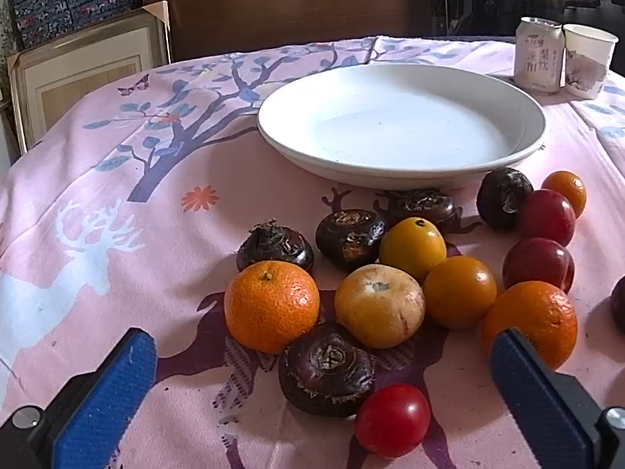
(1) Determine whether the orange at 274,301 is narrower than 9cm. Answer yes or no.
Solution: Yes.
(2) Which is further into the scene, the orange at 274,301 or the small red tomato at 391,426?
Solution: The orange.
